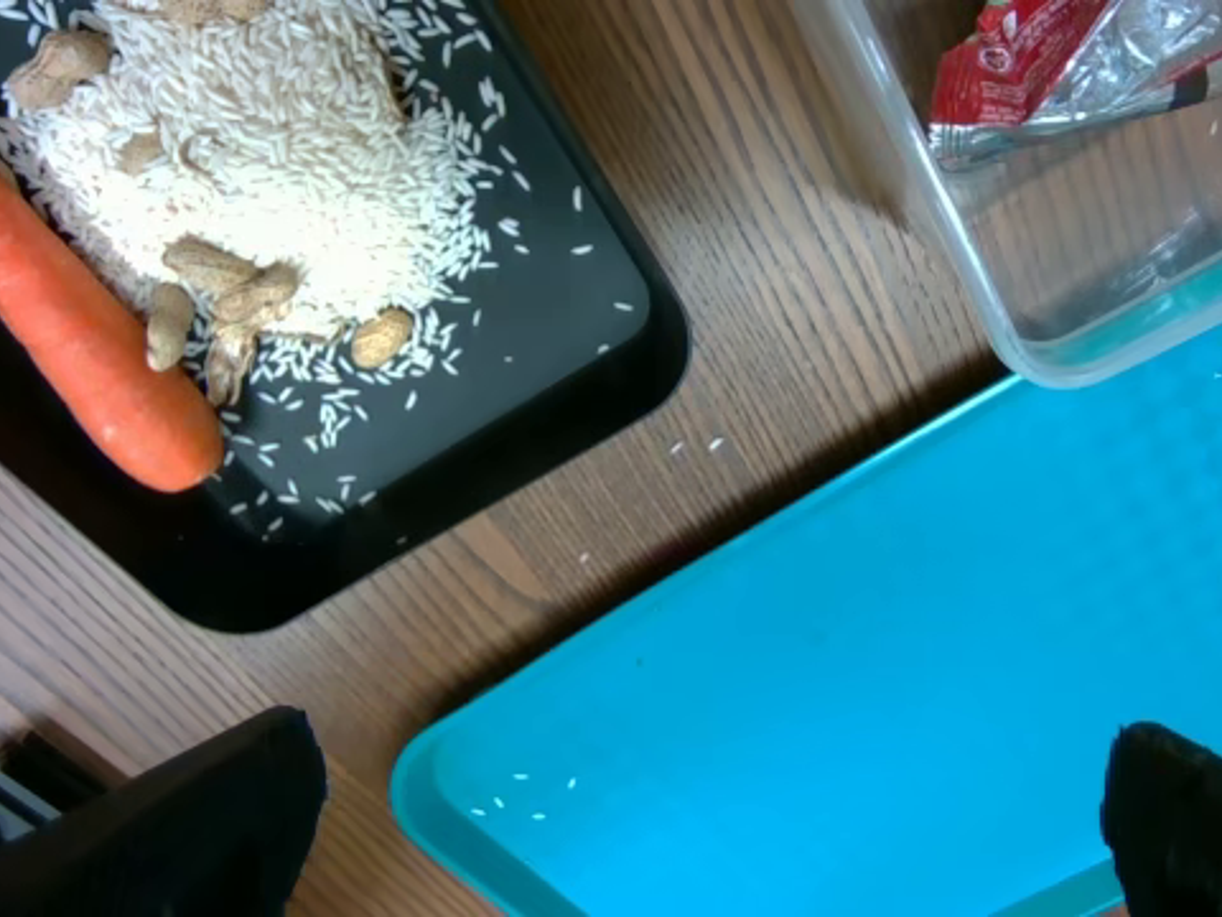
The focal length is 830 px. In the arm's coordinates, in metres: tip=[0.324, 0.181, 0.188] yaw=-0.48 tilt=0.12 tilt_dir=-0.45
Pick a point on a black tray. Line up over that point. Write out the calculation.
Black tray: at (512, 416)
Where the gripper would land: (639, 303)
Offset right in the image ≈ -0.044 m
Offset up in the image ≈ -0.039 m
Image right, in the arm's axes = (cos(yaw), sin(yaw)) = (cos(-0.48), sin(-0.48)) = (0.887, -0.462)
Image up, in the arm's axes = (-sin(yaw), cos(yaw)) = (0.462, 0.887)
Move = offset right × image right + offset up × image up = -0.044 × (0.887, -0.462) + (-0.039) × (0.462, 0.887) = (-0.057, -0.014) m
Target = tip + move = (0.324, 0.181) + (-0.057, -0.014) = (0.267, 0.167) m
Length of the move = √((-0.057)² + (-0.014)²) = 0.059 m
Lined up before the move (within 0.02 m)? 0.059 ≥ 0.02, so no
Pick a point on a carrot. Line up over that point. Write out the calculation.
Carrot: at (143, 411)
Where the gripper would land: (639, 303)
Offset right in the image ≈ -0.147 m
Offset up in the image ≈ -0.021 m
Image right, in the arm's axes = (cos(yaw), sin(yaw)) = (cos(-0.48), sin(-0.48)) = (0.887, -0.462)
Image up, in the arm's axes = (-sin(yaw), cos(yaw)) = (0.462, 0.887)
Move = offset right × image right + offset up × image up = -0.147 × (0.887, -0.462) + (-0.021) × (0.462, 0.887) = (-0.140, 0.049) m
Target = tip + move = (0.324, 0.181) + (-0.140, 0.049) = (0.184, 0.230) m
Length of the move = √((-0.140)² + 0.049²) = 0.148 m
Lined up before the move (within 0.02 m)? 0.148 ≥ 0.02, so no
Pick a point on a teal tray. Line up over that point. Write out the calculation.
Teal tray: at (805, 742)
Where the gripper would land: (639, 303)
Offset right in the image ≈ 0.066 m
Offset up in the image ≈ -0.199 m
Image right, in the arm's axes = (cos(yaw), sin(yaw)) = (cos(-0.48), sin(-0.48)) = (0.887, -0.462)
Image up, in the arm's axes = (-sin(yaw), cos(yaw)) = (0.462, 0.887)
Move = offset right × image right + offset up × image up = 0.066 × (0.887, -0.462) + (-0.199) × (0.462, 0.887) = (-0.033, -0.207) m
Target = tip + move = (0.324, 0.181) + (-0.033, -0.207) = (0.291, -0.026) m
Length of the move = √((-0.033)² + (-0.207)²) = 0.210 m
Lined up before the move (within 0.02 m)? 0.210 ≥ 0.02, so no
